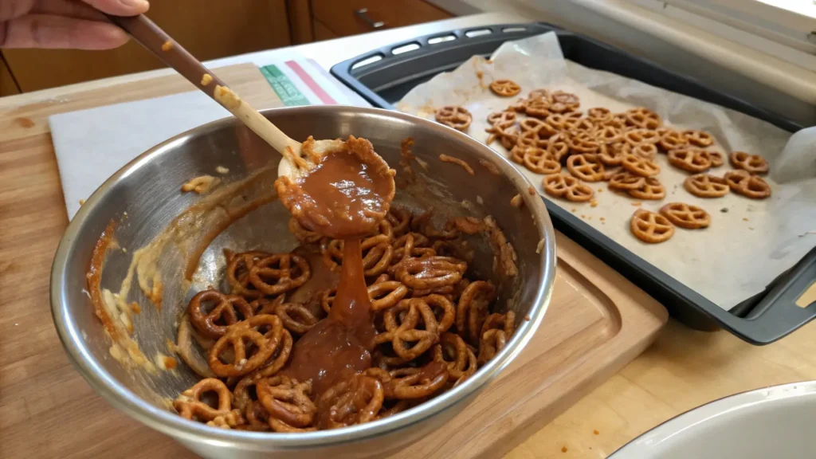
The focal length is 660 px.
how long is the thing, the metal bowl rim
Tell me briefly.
Best guess, 22.0 cm.
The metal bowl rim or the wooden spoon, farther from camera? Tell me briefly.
The wooden spoon.
